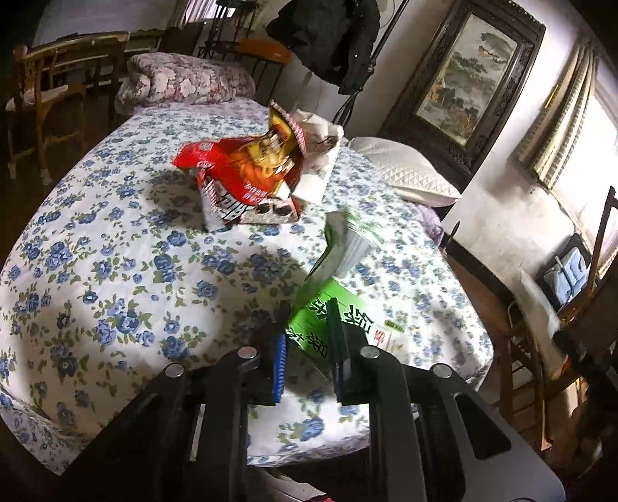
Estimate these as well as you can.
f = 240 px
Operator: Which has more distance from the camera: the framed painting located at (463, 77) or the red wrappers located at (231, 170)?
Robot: the framed painting
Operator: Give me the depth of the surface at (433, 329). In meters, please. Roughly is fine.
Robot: 0.19 meters
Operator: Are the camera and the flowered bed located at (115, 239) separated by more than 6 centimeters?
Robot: yep
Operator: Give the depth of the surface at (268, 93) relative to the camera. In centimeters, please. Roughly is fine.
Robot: 156 centimeters
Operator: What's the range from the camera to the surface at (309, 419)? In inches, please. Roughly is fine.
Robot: 4 inches
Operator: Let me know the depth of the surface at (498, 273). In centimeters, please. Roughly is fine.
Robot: 139 centimeters
